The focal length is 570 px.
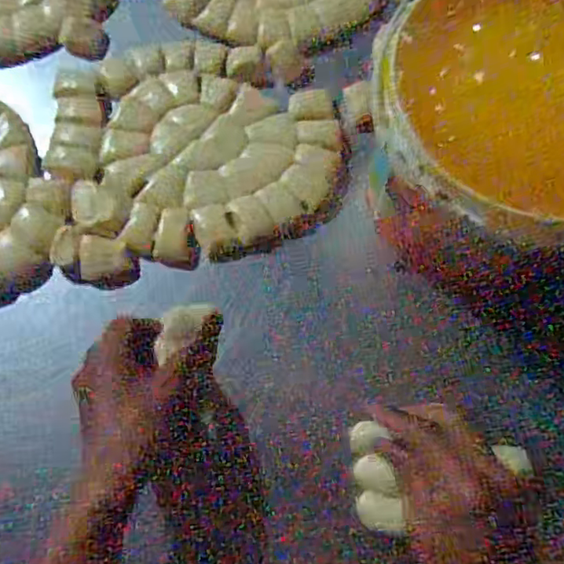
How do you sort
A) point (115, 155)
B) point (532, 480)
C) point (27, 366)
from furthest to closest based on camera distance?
point (115, 155)
point (27, 366)
point (532, 480)

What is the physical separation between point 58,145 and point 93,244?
10.5 centimetres

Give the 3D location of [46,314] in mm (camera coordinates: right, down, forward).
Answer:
(-202, 28, 491)

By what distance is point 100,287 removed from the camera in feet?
1.647

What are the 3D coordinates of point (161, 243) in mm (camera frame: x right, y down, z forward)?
(-108, -34, 514)

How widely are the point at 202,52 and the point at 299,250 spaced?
228 millimetres

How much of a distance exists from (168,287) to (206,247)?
50 millimetres

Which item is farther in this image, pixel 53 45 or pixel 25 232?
pixel 53 45

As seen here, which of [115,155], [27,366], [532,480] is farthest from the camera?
[115,155]

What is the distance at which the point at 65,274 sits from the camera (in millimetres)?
502

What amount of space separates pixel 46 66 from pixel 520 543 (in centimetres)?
55.6

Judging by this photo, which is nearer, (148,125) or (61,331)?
(61,331)

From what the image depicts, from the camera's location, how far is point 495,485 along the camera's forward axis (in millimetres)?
336

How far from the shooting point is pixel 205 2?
580 millimetres

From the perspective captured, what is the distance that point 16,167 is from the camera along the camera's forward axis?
521 mm

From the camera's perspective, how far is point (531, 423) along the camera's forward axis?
1.107 feet

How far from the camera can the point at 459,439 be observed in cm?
35.7

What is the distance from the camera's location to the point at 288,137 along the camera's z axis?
534mm

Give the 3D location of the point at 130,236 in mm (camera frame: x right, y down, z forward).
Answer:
(-135, -40, 513)

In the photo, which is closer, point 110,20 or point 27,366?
point 27,366

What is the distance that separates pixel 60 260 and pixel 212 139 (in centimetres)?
17.7

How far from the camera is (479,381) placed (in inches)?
14.35

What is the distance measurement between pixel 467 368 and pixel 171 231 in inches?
11.10
